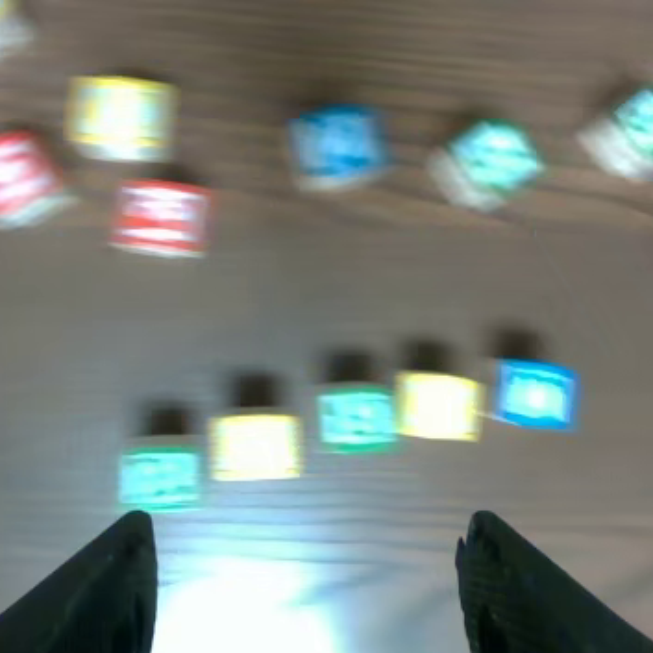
Measured sideways from the fingers, the position of the block @ (121, 104) is 0.082 metres left.
From the hand camera's perspective, the block @ (121, 104) is offset from the gripper centerline by 0.046 metres up.
The distance from the camera to the block @ (121, 104) is 0.268 metres.
